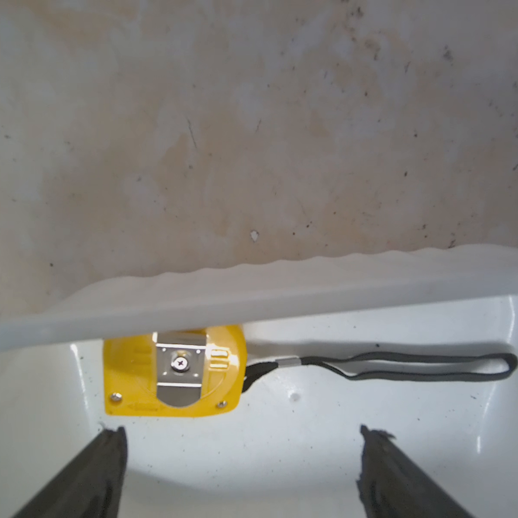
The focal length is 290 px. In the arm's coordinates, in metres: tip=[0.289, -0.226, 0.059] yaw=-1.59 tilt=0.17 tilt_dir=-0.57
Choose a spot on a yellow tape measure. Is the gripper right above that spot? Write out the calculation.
Yellow tape measure: pixel (171, 374)
Going straight down, the gripper lands at: (227, 391)
Error right in the image ≈ -0.021 m
Error up in the image ≈ 0.010 m
Image right, in the arm's axes = (cos(yaw), sin(yaw)) = (cos(-1.59), sin(-1.59)) = (-0.019, -1.000)
Image up, in the arm's axes = (-sin(yaw), cos(yaw)) = (1.000, -0.019)
Move = error right · image right + error up · image up = -0.021 · (-0.019, -1.000) + 0.010 · (1.000, -0.019) = (0.010, 0.021) m
New position = tip + move = (0.289, -0.226) + (0.010, 0.021) = (0.299, -0.205) m
Length of the move = √(0.010² + 0.021²) = 0.023 m
Lined up (within 0.02 m)? 0.023 ≥ 0.02, so no
